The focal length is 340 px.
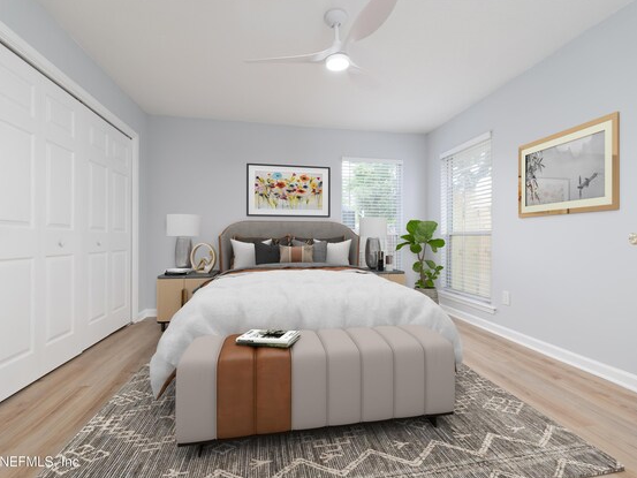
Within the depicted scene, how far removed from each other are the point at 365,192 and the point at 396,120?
42.4 inches

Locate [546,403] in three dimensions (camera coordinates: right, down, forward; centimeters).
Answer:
(140, 101, 205)

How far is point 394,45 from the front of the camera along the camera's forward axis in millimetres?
2762

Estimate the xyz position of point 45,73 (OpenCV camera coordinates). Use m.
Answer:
(-1.98, -1.21, 2.47)

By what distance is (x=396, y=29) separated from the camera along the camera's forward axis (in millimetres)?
2547

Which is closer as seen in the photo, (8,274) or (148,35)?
(8,274)

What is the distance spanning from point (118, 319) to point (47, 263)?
53.7 inches

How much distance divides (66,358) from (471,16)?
13.3ft

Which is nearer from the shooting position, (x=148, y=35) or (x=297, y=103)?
(x=148, y=35)

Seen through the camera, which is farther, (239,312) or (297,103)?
(297,103)

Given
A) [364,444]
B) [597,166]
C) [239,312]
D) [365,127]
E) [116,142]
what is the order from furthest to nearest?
1. [365,127]
2. [116,142]
3. [597,166]
4. [239,312]
5. [364,444]

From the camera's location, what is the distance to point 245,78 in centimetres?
336

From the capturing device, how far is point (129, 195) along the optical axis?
391cm

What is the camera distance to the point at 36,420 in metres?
1.89

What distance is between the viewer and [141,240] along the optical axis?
4.19 m

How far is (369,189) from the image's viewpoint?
4951 mm

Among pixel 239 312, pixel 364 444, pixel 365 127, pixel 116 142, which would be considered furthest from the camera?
pixel 365 127

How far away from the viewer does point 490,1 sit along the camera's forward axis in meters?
2.24

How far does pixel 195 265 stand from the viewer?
14.5 ft

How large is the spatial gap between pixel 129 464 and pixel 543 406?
88.7 inches

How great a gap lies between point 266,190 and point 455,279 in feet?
9.27

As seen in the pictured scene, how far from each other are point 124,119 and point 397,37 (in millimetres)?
2973

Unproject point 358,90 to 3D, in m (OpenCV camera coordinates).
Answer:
(0.44, -1.60, 3.60)
